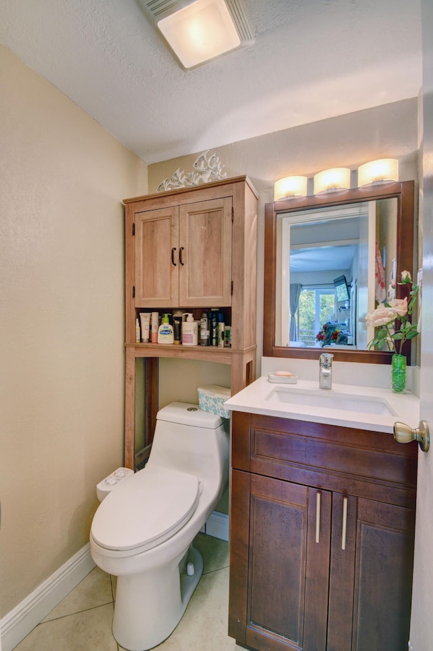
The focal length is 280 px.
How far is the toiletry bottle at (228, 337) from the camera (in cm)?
157.0
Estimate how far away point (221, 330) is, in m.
1.557
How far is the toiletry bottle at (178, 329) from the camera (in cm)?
168.1
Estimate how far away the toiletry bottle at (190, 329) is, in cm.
157.3
